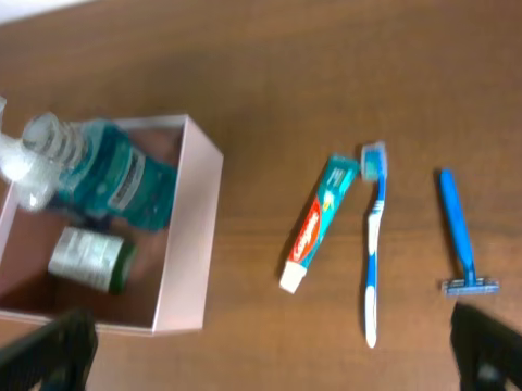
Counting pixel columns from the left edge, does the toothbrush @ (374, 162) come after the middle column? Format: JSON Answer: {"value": "yes"}
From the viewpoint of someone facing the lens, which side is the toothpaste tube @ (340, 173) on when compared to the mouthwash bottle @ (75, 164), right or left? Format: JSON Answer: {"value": "left"}
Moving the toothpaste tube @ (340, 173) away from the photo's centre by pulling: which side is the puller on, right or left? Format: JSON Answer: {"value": "right"}
